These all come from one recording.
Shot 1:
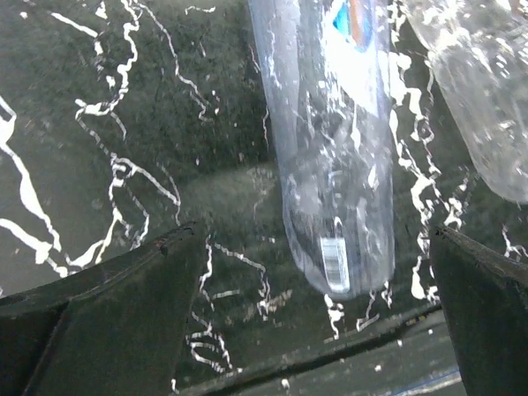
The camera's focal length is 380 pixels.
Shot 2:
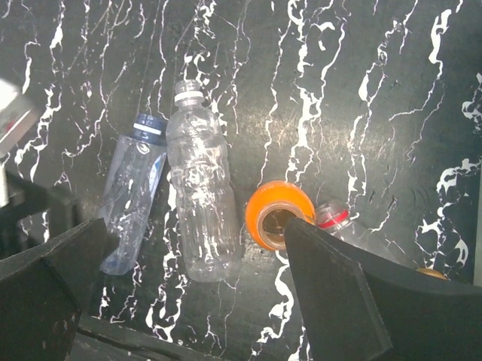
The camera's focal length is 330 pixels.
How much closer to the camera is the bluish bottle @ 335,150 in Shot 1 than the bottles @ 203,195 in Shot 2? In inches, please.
6.7 in
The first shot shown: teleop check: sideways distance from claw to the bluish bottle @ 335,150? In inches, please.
right 0.3 in
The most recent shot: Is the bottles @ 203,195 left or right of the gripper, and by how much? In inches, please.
right 0.3 in
